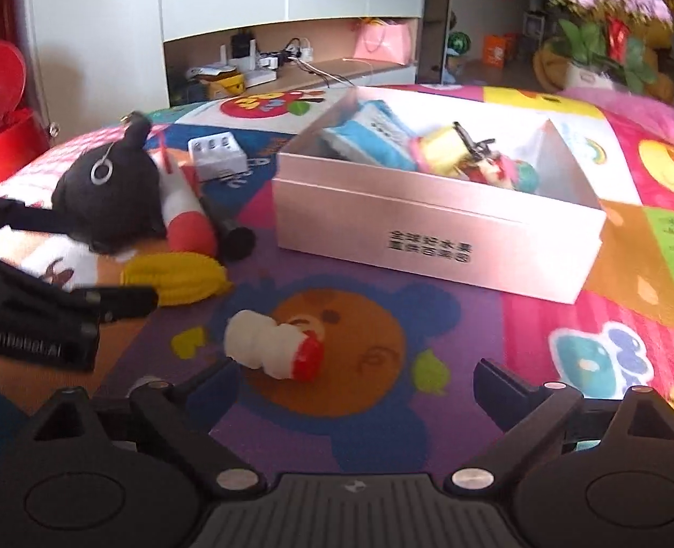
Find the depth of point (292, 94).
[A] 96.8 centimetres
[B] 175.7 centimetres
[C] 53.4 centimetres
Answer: C
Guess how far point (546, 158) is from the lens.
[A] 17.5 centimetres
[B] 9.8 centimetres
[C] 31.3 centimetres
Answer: C
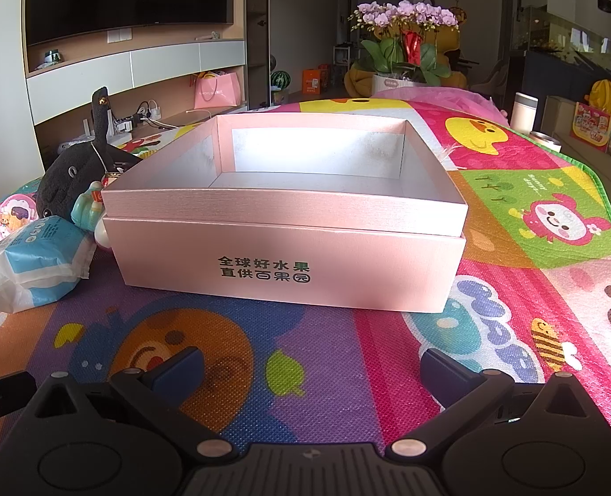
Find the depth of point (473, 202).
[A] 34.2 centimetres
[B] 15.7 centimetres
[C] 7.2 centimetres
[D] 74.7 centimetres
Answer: A
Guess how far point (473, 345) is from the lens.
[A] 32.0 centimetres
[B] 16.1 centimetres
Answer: B
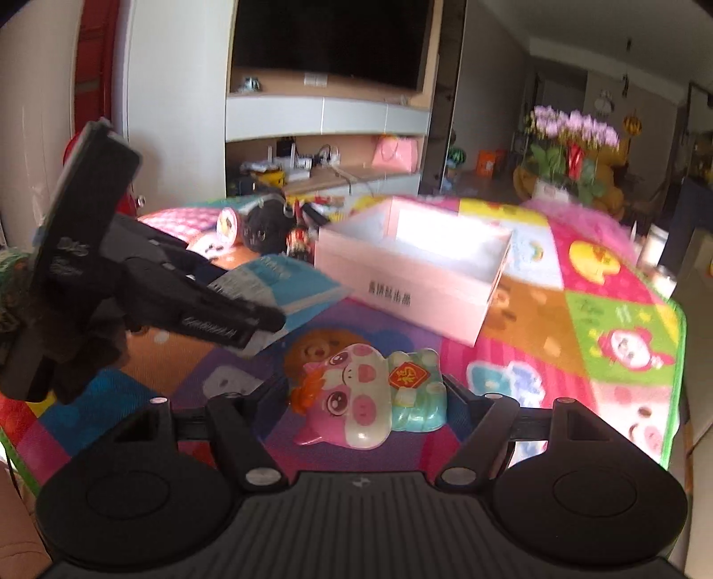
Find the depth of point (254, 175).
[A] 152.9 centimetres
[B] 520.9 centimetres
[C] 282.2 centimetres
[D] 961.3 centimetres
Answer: A
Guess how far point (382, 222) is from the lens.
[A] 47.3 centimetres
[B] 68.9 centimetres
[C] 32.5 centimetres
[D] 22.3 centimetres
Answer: A
